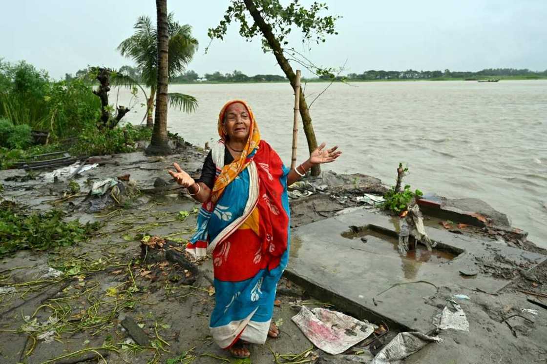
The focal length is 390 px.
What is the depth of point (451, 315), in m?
3.184
